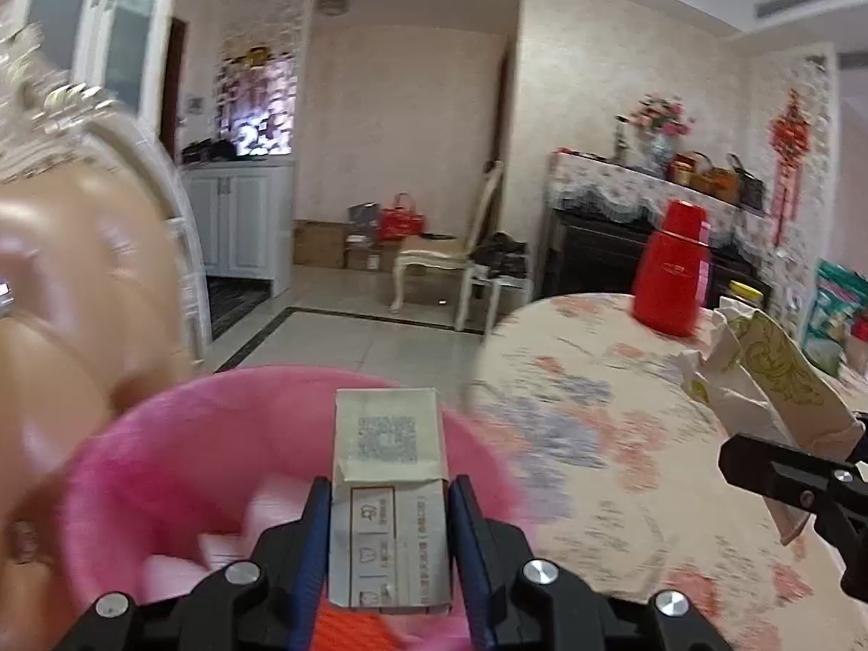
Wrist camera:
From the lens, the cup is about thirteen centimetres away.
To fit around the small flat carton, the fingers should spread three centimetres.
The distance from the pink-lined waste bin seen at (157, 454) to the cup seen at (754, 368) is thirty-two centimetres.
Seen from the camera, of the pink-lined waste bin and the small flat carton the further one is the pink-lined waste bin.
